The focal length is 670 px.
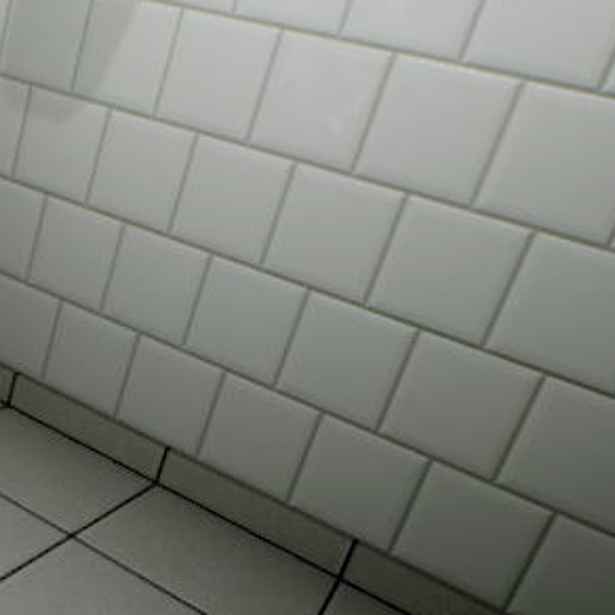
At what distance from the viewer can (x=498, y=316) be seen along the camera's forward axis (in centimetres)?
146

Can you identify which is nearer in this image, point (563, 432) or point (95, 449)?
point (563, 432)

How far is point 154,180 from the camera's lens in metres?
1.63

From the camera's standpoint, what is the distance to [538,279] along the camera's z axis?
1.44m

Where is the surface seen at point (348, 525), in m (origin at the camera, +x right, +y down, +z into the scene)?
(0.08, 0.50, 1.55)

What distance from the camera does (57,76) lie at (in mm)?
1689

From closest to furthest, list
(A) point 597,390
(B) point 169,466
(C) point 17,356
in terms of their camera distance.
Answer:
(A) point 597,390
(B) point 169,466
(C) point 17,356

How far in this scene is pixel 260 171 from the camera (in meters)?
1.57

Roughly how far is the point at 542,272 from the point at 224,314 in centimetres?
66

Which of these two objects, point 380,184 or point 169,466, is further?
point 169,466

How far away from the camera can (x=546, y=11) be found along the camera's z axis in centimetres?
142

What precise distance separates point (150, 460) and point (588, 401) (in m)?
0.97

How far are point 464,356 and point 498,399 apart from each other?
0.35 ft

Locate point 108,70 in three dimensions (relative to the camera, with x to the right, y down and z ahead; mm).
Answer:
(-497, -575, 1652)

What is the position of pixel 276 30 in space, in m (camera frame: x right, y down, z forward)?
(-0.08, -0.59, 1.54)

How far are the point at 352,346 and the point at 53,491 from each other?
0.75 m

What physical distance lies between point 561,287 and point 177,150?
871 mm

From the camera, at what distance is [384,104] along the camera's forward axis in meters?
1.50

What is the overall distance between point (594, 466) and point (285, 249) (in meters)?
0.76

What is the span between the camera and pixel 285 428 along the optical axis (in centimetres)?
158

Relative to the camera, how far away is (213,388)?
1.62 metres

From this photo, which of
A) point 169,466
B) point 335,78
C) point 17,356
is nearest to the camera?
point 335,78
